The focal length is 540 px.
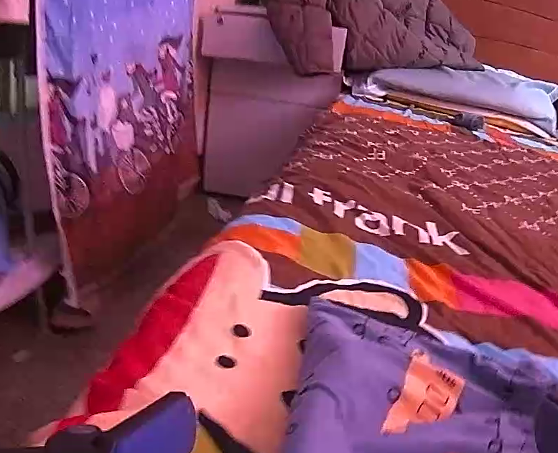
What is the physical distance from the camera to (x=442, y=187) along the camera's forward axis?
35.37 inches

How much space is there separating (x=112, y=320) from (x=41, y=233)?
11.16 inches

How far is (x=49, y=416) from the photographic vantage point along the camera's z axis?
0.856m

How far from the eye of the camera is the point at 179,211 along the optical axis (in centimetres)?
164.4

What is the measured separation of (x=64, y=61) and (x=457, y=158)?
2.710 feet

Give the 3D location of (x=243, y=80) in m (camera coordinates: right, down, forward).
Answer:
(-0.111, -0.423, 1.527)

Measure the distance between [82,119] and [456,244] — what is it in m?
0.705

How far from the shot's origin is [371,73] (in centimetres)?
157.0

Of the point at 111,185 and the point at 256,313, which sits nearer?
the point at 256,313

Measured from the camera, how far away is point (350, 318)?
412mm

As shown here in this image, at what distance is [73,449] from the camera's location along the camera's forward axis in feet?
0.284

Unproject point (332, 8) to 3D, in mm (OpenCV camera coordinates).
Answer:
(137, -643, 1484)

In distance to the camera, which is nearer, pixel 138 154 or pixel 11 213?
pixel 11 213

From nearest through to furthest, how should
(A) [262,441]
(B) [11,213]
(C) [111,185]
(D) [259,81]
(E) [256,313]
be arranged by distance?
(A) [262,441] → (E) [256,313] → (B) [11,213] → (C) [111,185] → (D) [259,81]

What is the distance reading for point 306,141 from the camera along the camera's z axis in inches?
40.07

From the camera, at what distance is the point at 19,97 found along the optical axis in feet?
2.593

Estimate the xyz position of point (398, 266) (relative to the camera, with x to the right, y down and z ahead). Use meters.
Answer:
(0.133, 0.045, 0.591)

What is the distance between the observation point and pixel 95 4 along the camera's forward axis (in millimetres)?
920

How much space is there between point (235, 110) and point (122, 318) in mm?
718

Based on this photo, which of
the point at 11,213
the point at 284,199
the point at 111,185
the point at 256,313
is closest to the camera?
the point at 256,313

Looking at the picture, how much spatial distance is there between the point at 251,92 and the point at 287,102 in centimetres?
11.1

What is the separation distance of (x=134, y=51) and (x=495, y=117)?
110.0 cm

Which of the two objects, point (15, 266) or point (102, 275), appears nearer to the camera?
point (15, 266)
